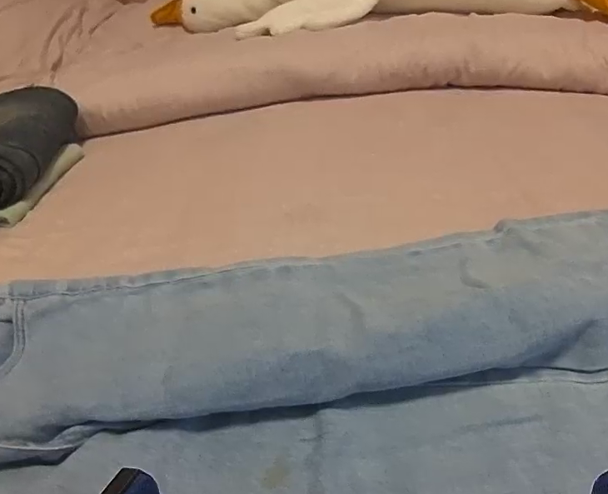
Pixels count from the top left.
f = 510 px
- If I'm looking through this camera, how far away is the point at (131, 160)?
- 637 millimetres.
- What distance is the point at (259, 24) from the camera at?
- 806 millimetres.
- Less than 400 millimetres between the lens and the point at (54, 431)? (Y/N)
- Y.
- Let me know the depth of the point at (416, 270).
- 334 millimetres.
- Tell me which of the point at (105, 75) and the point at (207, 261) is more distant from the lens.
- The point at (105, 75).
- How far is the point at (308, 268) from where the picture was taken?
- 359 millimetres.
